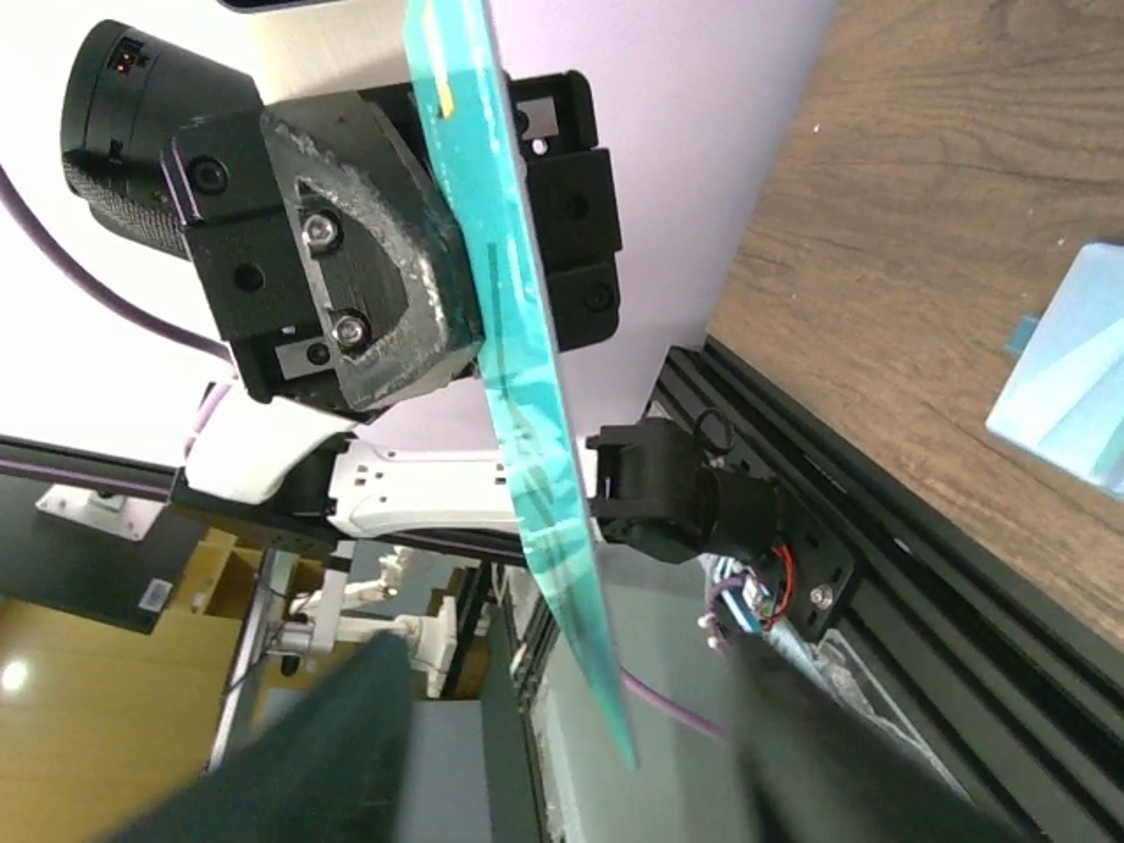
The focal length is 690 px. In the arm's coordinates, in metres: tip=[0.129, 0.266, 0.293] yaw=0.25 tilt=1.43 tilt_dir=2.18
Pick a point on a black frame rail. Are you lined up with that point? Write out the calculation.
Black frame rail: pixel (1008, 685)
Going straight down, the gripper lands: right of the picture
Offset right in the picture ≈ -0.134 m
Offset up in the picture ≈ 0.090 m
Picture right, in the arm's axes = (cos(yaw), sin(yaw)) = (cos(0.25), sin(0.25)) = (0.969, 0.247)
Picture up, in the arm's axes = (-sin(yaw), cos(yaw)) = (-0.247, 0.969)
Move = offset right · picture right + offset up · picture up = -0.134 · (0.969, 0.247) + 0.090 · (-0.247, 0.969) = (-0.152, 0.054) m
Goal = tip + move = (0.129, 0.266) + (-0.152, 0.054) = (-0.023, 0.320) m
Length of the move = √((-0.152)² + 0.054²) = 0.161 m
Lined up (within 0.02 m)? 0.161 ≥ 0.02, so no
